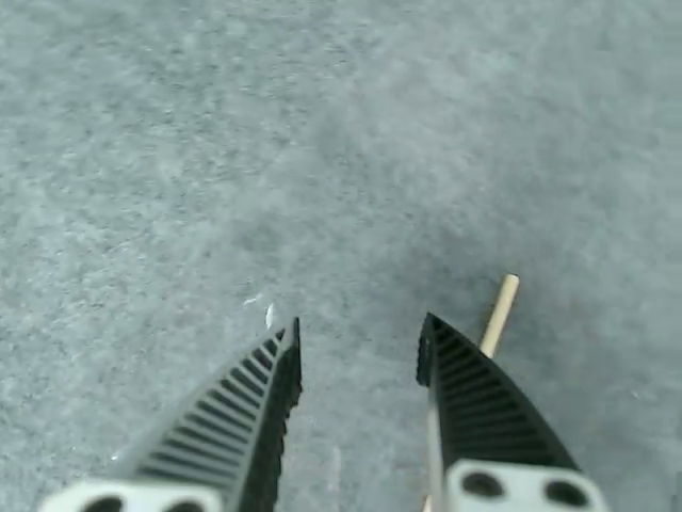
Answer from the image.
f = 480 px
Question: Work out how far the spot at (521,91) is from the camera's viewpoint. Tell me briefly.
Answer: Depth: 21.8 cm.

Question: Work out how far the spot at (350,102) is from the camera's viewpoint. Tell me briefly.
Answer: Depth: 21.3 cm.

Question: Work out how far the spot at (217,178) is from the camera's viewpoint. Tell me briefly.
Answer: Depth: 21.0 cm.

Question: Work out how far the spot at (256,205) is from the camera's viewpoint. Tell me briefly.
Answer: Depth: 21.1 cm.

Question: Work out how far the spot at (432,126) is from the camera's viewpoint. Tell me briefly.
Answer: Depth: 21.5 cm.

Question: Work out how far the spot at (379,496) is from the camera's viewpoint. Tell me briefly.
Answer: Depth: 21.5 cm.

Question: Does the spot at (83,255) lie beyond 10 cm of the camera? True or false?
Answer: True

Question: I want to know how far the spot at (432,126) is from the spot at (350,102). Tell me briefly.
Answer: Approximately 3.8 cm.

